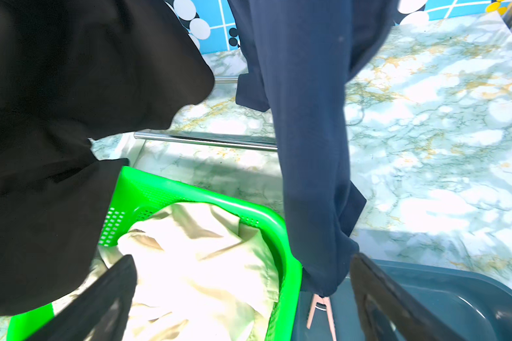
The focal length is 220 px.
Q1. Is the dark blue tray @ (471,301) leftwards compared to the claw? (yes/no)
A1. no

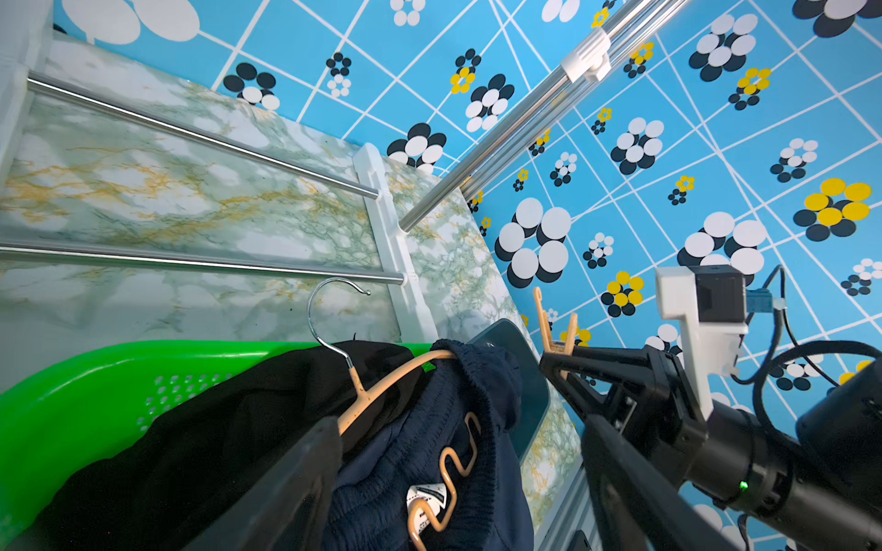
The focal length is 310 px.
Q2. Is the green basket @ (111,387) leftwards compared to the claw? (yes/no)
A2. yes

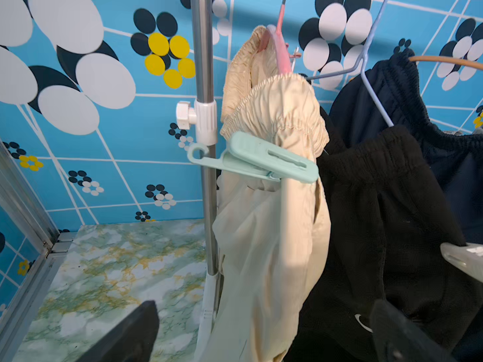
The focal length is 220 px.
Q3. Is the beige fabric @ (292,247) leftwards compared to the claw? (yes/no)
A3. no

